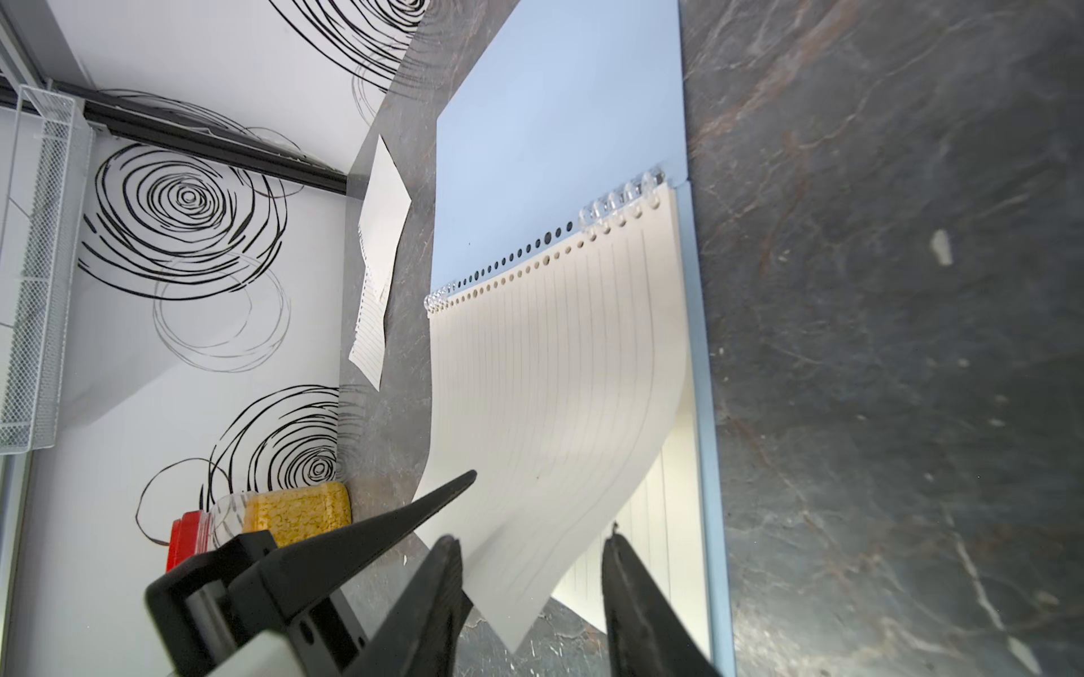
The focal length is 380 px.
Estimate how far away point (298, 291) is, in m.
0.744
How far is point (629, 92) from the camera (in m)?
0.185
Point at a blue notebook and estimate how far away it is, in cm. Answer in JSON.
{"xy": [562, 116], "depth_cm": 22.5}
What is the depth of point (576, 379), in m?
0.201
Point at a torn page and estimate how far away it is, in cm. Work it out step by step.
Position in the image: (385, 205)
Edge pixels: (358, 367), (393, 161)
Size in the image = sqrt((393 - 358)^2 + (367 - 161)^2) = 209 px
Physical size: about 28.0 cm
Distance from the camera = focal length * physical size / size in the image = 380 * 28.0 / 209 = 50.9 cm
